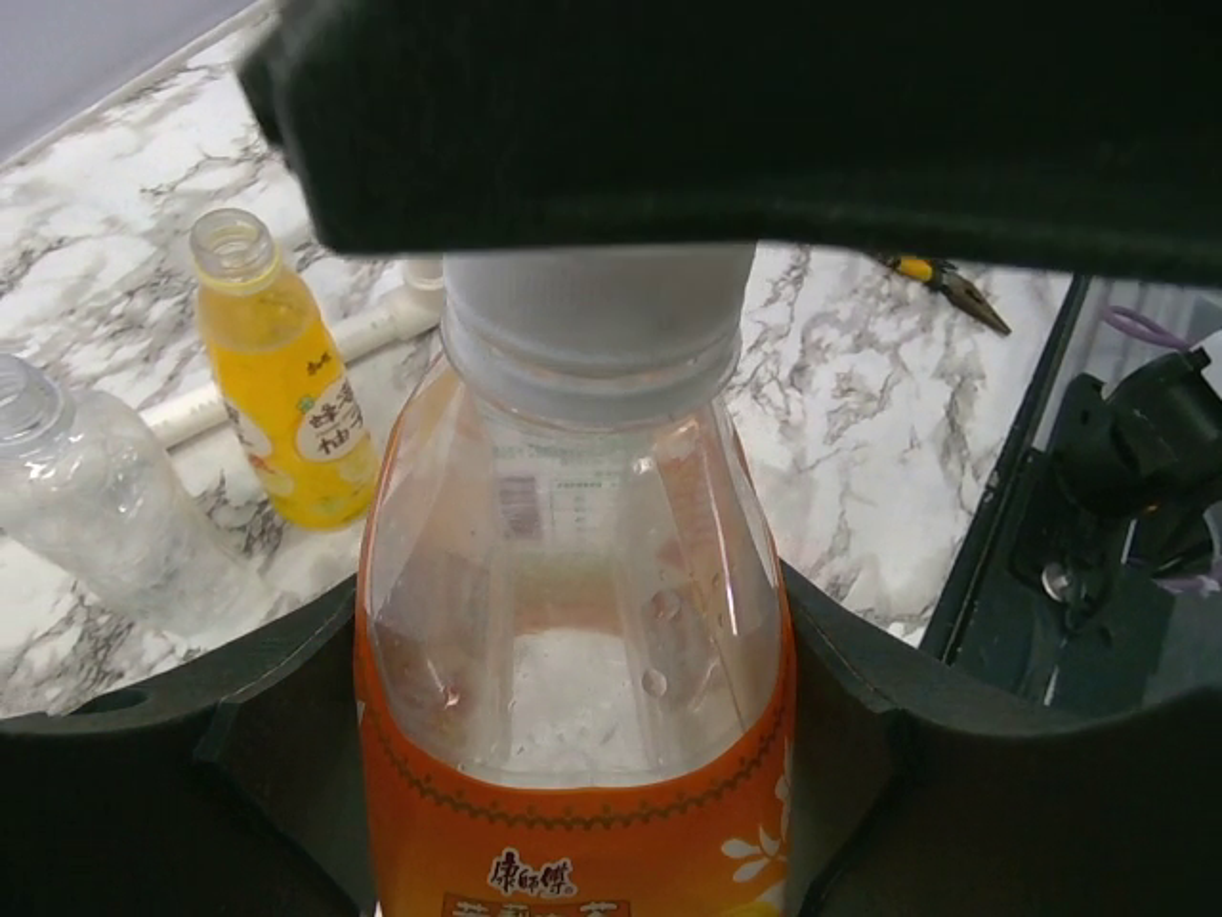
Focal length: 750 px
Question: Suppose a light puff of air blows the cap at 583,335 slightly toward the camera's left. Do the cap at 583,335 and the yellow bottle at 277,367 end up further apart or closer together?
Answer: Closer together.

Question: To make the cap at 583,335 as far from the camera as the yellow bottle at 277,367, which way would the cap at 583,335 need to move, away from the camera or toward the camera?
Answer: Away from the camera.

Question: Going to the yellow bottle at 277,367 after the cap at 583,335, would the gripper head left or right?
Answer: Left.

